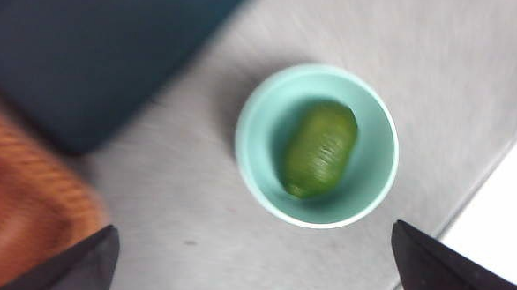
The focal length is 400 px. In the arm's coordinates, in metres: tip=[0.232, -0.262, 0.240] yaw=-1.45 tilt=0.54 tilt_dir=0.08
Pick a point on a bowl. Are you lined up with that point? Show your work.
Bowl: at (259, 177)
Going straight down, the gripper lands at: (252, 220)
Gap right in the image ≈ 0.005 m
Gap up in the image ≈ 0.034 m
Image right, in the arm's axes = (cos(yaw), sin(yaw)) = (cos(-1.45), sin(-1.45)) = (0.121, -0.993)
Image up, in the arm's axes = (-sin(yaw), cos(yaw)) = (0.993, 0.121)
Move = gap right * image right + gap up * image up = 0.005 * (0.121, -0.993) + 0.034 * (0.993, 0.121) = (0.034, -0.001) m
New position = tip + move = (0.232, -0.262) + (0.034, -0.001) = (0.266, -0.263) m
Length of the move = sqrt(0.034^2 + (-0.001)^2) = 0.034 m
Lined up (within 0.02 m)? 0.034 >= 0.02, so no
